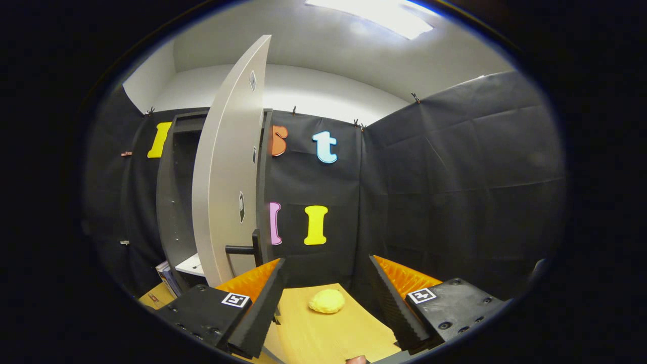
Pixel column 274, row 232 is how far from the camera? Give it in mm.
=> Depth: 889 mm.
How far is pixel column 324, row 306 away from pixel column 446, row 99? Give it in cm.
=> Looks like 122.1 cm.
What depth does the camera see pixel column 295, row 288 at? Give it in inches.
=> About 29.8 in from the camera.
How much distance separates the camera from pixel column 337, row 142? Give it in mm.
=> That's 1104 mm.
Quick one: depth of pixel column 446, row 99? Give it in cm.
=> 53.4 cm or so.
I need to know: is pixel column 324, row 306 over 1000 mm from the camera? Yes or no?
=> No
